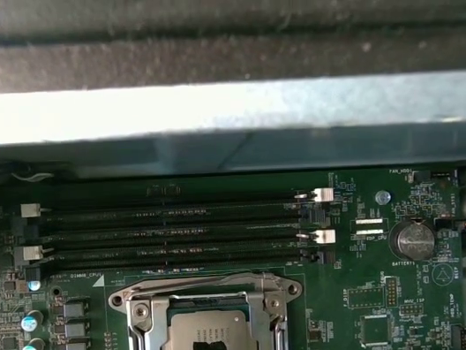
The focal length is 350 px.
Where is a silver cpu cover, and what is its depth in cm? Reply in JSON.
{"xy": [244, 314], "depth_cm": 17.9}
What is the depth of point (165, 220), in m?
0.18
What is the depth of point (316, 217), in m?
0.17
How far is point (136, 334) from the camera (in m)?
0.18
